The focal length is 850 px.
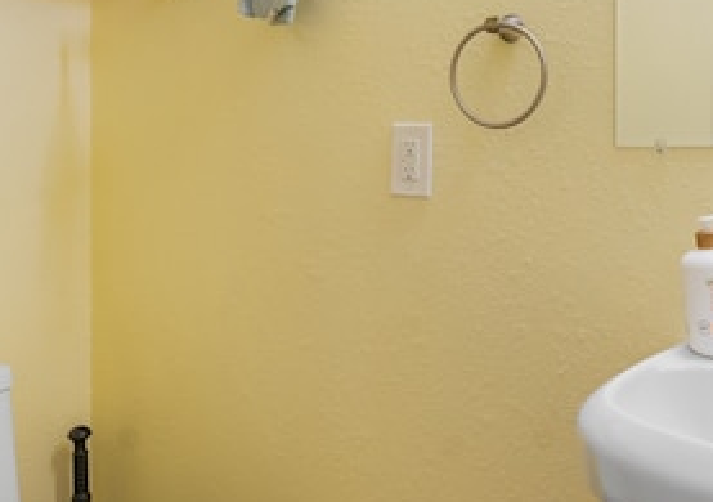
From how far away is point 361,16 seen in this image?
1.46m

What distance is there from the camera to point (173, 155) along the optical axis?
180cm

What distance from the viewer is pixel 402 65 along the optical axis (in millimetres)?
1413

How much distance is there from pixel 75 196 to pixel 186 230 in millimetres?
356

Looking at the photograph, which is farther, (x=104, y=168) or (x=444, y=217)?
(x=104, y=168)

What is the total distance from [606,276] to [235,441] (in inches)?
33.9

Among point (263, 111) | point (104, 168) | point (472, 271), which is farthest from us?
point (104, 168)

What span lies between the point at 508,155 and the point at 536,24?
0.21 m

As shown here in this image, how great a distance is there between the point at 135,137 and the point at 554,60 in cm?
101

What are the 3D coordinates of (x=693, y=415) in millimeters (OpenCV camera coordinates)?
(395, 190, 983)

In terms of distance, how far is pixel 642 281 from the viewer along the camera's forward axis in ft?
3.89

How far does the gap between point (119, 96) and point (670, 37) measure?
123cm

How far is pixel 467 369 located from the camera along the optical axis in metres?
1.38

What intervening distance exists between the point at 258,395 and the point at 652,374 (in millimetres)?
890

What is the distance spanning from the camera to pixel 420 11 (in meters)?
1.38

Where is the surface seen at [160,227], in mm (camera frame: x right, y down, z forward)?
(-411, -55, 1843)

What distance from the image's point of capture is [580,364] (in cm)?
126

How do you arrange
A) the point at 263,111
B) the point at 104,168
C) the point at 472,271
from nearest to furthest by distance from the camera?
the point at 472,271 < the point at 263,111 < the point at 104,168

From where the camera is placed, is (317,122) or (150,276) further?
(150,276)

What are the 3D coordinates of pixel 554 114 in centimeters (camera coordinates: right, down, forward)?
(30, -21, 125)

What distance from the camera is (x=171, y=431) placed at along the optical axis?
1870 millimetres

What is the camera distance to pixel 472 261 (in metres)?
1.36
